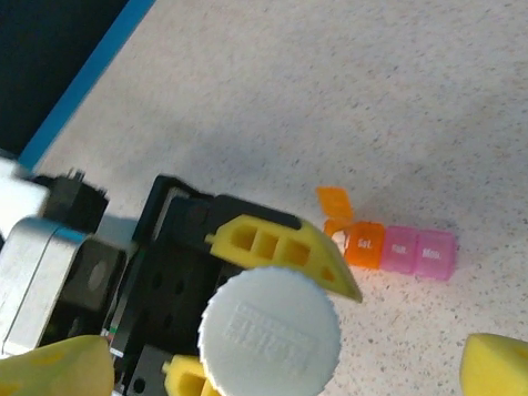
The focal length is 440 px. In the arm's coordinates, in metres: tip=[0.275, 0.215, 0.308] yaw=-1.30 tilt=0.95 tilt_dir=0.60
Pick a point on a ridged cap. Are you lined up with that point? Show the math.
Ridged cap: at (268, 336)
Going straight down, the gripper lands at: (332, 363)
Offset right in the image: about -0.016 m
Offset up in the image: about 0.007 m
Image right, in the arm's axes = (cos(yaw), sin(yaw)) = (cos(-1.30), sin(-1.30)) = (0.267, -0.964)
Image up, in the arm's axes = (-sin(yaw), cos(yaw)) = (0.964, 0.267)
Move = offset right * image right + offset up * image up = -0.016 * (0.267, -0.964) + 0.007 * (0.964, 0.267) = (0.002, 0.017) m
New position = tip + move = (0.275, 0.215) + (0.002, 0.017) = (0.277, 0.232) m
Distance to move = sqrt(0.002^2 + 0.017^2) = 0.017 m
Lined up (within 0.02 m)? 0.017 < 0.02, so yes
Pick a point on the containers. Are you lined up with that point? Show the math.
Containers: at (399, 253)
Going straight down, the gripper lands at: (332, 363)
Offset right in the image: about -0.015 m (measured in the arm's xy plane; from this camera angle, the point appears right of the landing spot)
Offset up in the image: about 0.098 m
Image right, in the arm's axes = (cos(yaw), sin(yaw)) = (cos(-1.30), sin(-1.30)) = (0.267, -0.964)
Image up, in the arm's axes = (-sin(yaw), cos(yaw)) = (0.964, 0.267)
Move = offset right * image right + offset up * image up = -0.015 * (0.267, -0.964) + 0.098 * (0.964, 0.267) = (0.090, 0.041) m
New position = tip + move = (0.275, 0.215) + (0.090, 0.041) = (0.365, 0.256) m
Distance to move = sqrt(0.090^2 + 0.041^2) = 0.099 m
Lined up (within 0.02 m)? 0.099 >= 0.02, so no
